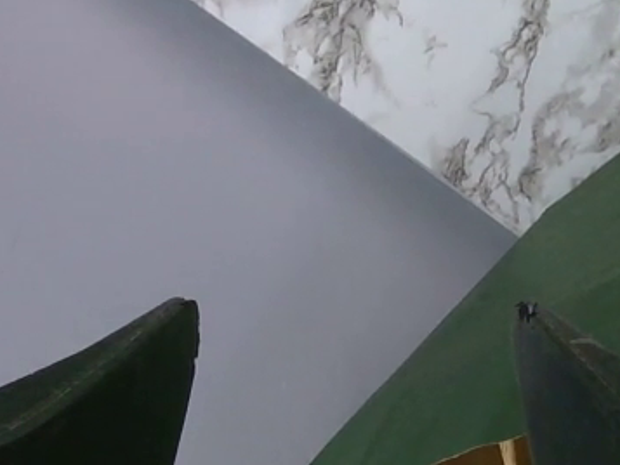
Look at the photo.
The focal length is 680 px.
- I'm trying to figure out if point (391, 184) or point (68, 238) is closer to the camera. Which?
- Point (68, 238).
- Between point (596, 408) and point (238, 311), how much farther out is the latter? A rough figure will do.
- Approx. 338 mm.
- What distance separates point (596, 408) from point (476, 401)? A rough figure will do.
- Approx. 117 mm.
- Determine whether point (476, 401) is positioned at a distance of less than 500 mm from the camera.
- Yes.
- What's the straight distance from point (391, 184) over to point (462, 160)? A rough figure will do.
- Approx. 67 mm.
